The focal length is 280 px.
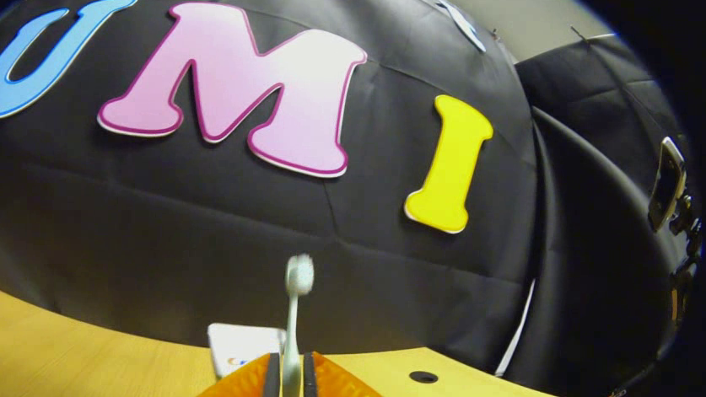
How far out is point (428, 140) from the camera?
49.6 cm

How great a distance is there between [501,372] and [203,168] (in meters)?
0.920

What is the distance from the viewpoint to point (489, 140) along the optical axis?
59.6 centimetres

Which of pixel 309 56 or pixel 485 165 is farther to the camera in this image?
pixel 485 165

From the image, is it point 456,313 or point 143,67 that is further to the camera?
point 456,313

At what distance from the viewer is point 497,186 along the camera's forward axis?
1.973ft

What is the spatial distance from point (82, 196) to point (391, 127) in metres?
0.495

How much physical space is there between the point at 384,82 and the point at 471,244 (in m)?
0.412

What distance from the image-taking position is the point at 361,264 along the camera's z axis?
42.3 cm

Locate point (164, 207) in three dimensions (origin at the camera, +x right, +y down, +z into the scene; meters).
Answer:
(-0.239, 0.006, 0.285)

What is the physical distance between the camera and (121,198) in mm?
253

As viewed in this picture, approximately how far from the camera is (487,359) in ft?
1.995

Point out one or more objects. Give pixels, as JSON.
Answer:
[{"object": "toothpaste", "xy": [242, 344]}, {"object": "toothbrush", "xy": [298, 276]}]

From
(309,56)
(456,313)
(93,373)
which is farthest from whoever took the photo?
(456,313)

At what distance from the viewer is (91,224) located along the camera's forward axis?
0.749 ft

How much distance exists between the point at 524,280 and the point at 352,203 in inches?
25.56

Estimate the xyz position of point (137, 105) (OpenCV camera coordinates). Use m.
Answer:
(-0.269, -0.157, 0.255)

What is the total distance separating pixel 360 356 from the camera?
41.2 centimetres
